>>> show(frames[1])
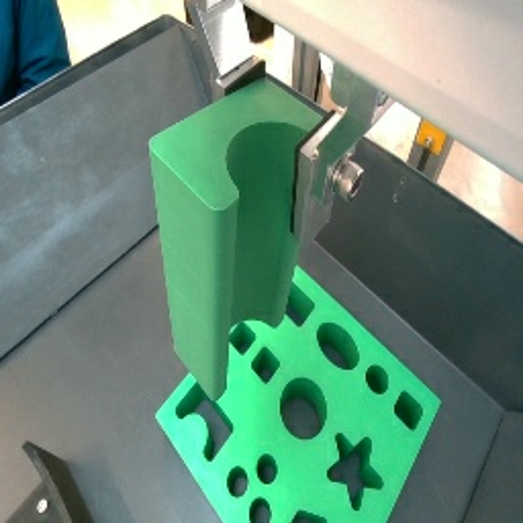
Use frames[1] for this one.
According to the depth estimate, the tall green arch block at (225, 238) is 10.5 centimetres from the camera.
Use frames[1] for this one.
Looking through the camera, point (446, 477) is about 36.6 centimetres away.
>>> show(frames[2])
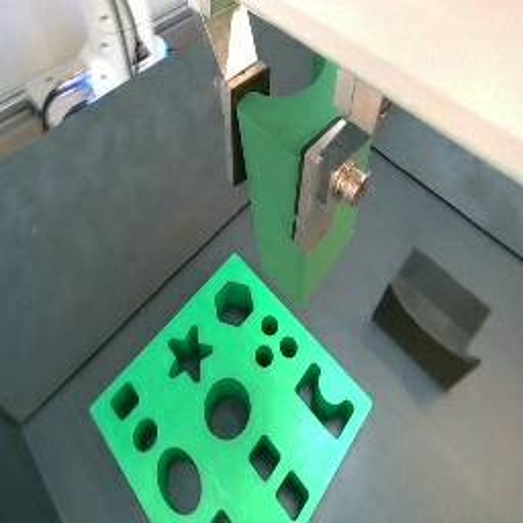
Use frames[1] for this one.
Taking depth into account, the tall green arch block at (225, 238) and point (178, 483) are 34.2 centimetres apart.
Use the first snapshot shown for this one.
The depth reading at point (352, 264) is 48.9 centimetres.
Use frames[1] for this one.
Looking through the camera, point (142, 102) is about 53.7 centimetres away.
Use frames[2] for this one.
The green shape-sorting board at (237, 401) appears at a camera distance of 41.0 centimetres.
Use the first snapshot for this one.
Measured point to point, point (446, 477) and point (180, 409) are 31.4 centimetres apart.
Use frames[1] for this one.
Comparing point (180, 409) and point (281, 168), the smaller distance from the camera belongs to point (281, 168).
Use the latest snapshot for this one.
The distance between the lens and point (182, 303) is 47.2 centimetres.
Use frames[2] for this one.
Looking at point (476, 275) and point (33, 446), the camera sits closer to point (33, 446).
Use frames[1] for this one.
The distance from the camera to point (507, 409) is 39.3 centimetres.
